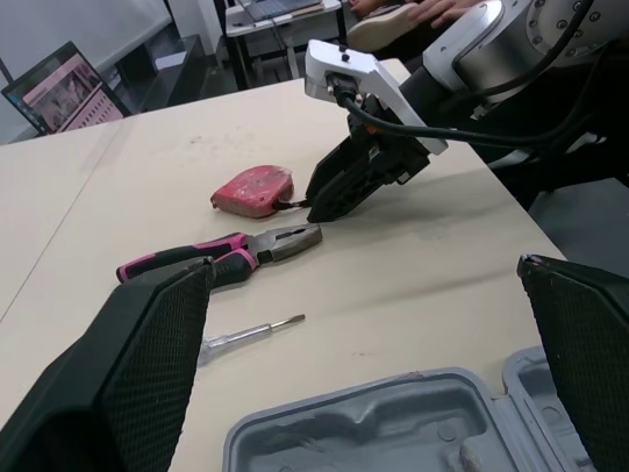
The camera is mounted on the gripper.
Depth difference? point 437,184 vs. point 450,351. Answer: 12.9 centimetres, approximately.
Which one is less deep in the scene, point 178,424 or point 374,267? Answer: That would be point 178,424.
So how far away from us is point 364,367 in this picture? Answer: It's roughly 24.7 centimetres from the lens.
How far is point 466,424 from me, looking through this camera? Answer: The camera is 20.2 centimetres from point 466,424.
